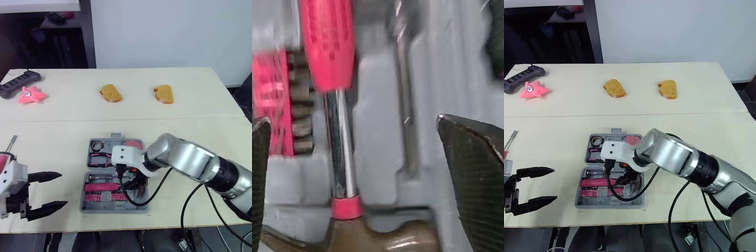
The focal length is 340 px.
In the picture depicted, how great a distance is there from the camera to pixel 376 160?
0.489 feet

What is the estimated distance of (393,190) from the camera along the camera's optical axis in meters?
0.150

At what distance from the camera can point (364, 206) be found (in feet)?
0.495

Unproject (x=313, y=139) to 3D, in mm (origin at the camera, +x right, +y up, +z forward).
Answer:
(-29, -6, 150)

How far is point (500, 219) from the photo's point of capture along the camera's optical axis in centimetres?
7.5

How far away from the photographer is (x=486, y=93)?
146 millimetres

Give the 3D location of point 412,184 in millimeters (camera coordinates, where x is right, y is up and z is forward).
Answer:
(14, -24, 150)

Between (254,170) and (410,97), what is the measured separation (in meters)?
0.083

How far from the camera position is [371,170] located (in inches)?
5.88

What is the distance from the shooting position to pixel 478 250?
85 mm

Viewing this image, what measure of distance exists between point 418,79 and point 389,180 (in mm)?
44

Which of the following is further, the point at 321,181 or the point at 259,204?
the point at 321,181

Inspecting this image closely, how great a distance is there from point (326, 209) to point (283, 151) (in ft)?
0.103

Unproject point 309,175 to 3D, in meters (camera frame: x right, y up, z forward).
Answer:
(-0.030, -0.021, 0.149)

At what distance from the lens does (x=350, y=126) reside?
0.150 m

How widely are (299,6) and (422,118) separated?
72 mm

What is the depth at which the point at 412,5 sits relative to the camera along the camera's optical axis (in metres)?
0.147

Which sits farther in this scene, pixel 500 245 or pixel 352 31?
pixel 352 31

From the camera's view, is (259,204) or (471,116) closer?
(259,204)

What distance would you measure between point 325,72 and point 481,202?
0.086 meters

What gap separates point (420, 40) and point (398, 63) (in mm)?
13
